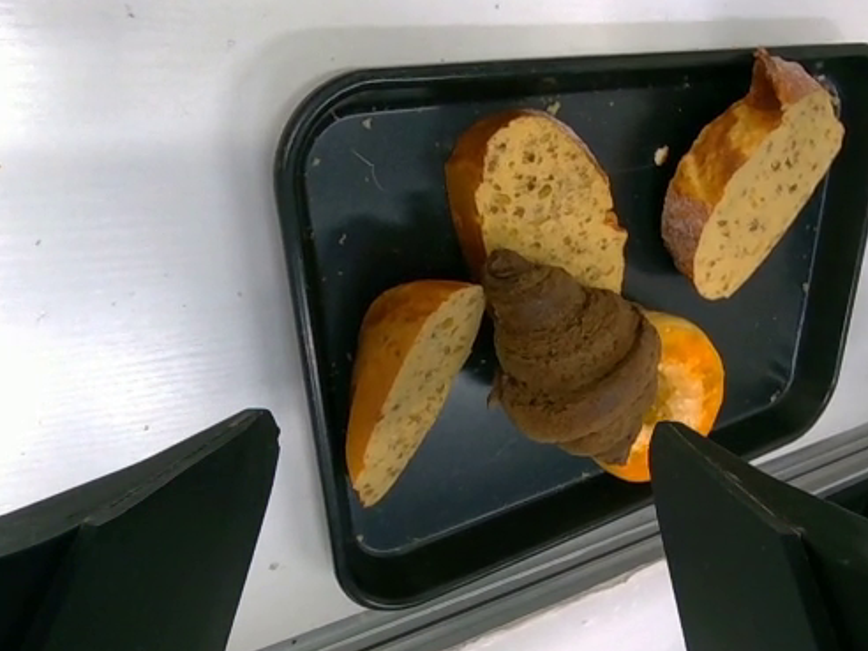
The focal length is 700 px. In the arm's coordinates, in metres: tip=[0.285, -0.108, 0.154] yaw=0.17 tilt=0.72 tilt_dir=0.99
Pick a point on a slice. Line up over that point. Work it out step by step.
Slice: pixel (422, 323)
Going straight down, the gripper lands at: (295, 290)
Offset right in the picture ≈ 0.039 m
Offset up in the picture ≈ -0.013 m
Picture right, in the arm's axes = (cos(yaw), sin(yaw)) = (cos(0.17), sin(0.17)) = (0.986, 0.169)
Picture up, in the arm's axes = (-sin(yaw), cos(yaw)) = (-0.169, 0.986)
Move = offset right · picture right + offset up · picture up = 0.039 · (0.986, 0.169) + (-0.013) · (-0.169, 0.986) = (0.041, -0.006) m
Target = tip + move = (0.285, -0.108) + (0.041, -0.006) = (0.326, -0.114) m
Length of the move = √(0.041² + (-0.006)²) = 0.041 m
Lined up already (within 0.02 m)? 0.041 ≥ 0.02, so no
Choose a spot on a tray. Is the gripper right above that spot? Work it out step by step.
Tray: pixel (484, 496)
Going straight down, the gripper lands at: (295, 290)
Offset right in the picture ≈ 0.094 m
Offset up in the picture ≈ -0.132 m
Picture right, in the arm's axes = (cos(yaw), sin(yaw)) = (cos(0.17), sin(0.17)) = (0.986, 0.169)
Picture up, in the arm's axes = (-sin(yaw), cos(yaw)) = (-0.169, 0.986)
Move = offset right · picture right + offset up · picture up = 0.094 · (0.986, 0.169) + (-0.132) · (-0.169, 0.986) = (0.115, -0.114) m
Target = tip + move = (0.285, -0.108) + (0.115, -0.114) = (0.400, -0.222) m
Length of the move = √(0.115² + (-0.114)²) = 0.162 m
Lined up (within 0.02 m)? 0.162 ≥ 0.02, so no
